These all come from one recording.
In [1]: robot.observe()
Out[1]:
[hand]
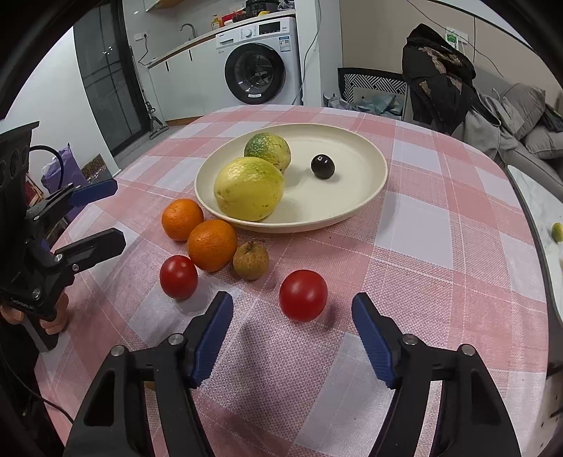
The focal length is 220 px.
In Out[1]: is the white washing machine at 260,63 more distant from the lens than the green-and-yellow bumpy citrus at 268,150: Yes.
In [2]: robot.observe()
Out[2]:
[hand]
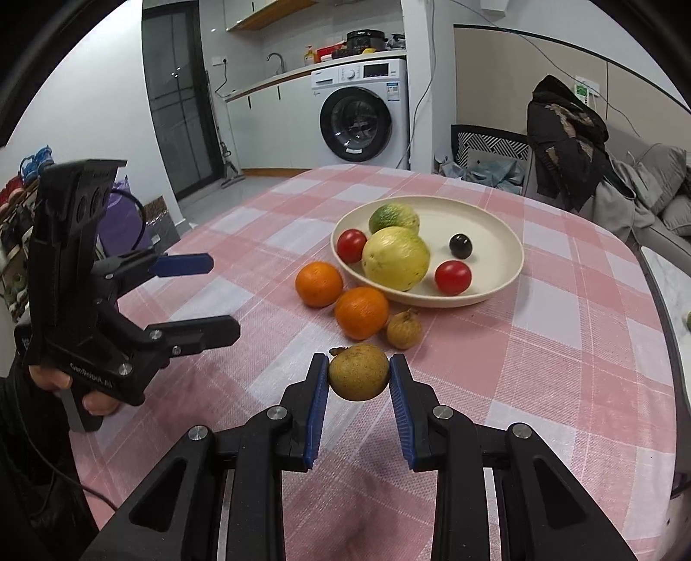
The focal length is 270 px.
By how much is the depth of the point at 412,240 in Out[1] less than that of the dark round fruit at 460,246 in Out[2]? 0.079 metres.
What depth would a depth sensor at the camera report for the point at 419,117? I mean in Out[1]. Approx. 0.683 metres.
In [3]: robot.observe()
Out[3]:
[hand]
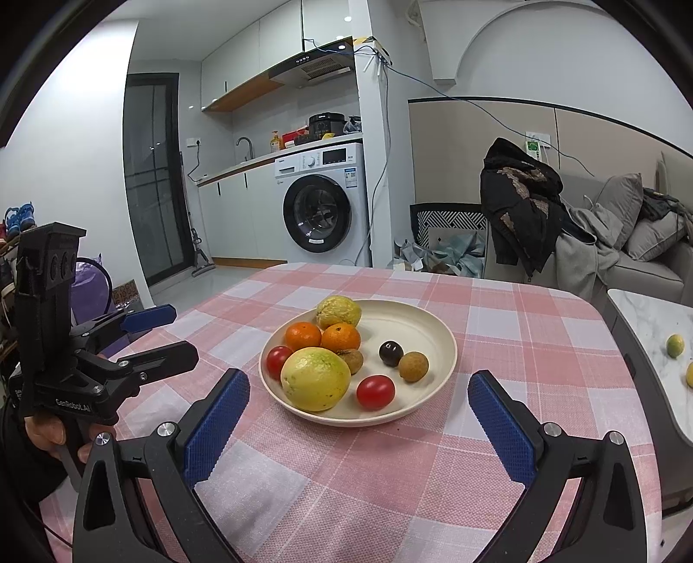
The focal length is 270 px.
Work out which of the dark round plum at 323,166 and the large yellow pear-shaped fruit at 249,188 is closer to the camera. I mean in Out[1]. The large yellow pear-shaped fruit.
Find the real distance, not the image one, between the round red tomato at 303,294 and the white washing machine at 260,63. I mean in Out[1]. Approx. 1.533 metres.
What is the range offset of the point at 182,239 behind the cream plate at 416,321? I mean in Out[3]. Approx. 1.748 metres.
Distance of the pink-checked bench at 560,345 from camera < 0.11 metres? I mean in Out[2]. No.
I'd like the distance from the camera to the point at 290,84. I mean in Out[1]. Approx. 1.103 metres.
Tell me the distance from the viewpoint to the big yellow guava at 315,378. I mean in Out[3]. Approx. 0.187 metres.
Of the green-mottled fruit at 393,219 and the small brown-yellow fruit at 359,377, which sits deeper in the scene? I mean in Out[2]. The green-mottled fruit.
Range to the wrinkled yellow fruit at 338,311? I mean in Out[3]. Approx. 0.291 metres.
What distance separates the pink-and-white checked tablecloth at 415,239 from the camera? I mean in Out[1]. Approx. 0.158 metres.
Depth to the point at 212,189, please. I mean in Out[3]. Approx. 1.929 metres.
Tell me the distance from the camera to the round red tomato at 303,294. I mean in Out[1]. Approx. 0.112 metres.
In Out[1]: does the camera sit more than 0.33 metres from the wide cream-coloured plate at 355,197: No.
